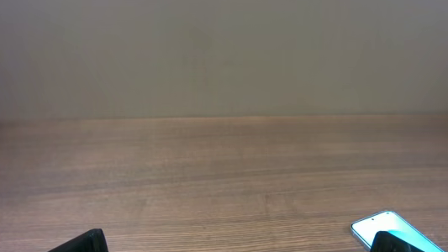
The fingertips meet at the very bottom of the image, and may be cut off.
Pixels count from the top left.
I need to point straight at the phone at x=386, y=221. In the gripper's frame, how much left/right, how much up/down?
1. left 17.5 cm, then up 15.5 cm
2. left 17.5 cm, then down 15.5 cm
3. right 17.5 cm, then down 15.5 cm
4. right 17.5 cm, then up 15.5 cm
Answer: 3. right 17.5 cm, then down 15.5 cm
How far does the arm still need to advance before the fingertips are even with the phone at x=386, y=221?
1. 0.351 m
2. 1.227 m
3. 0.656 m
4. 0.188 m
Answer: 4. 0.188 m
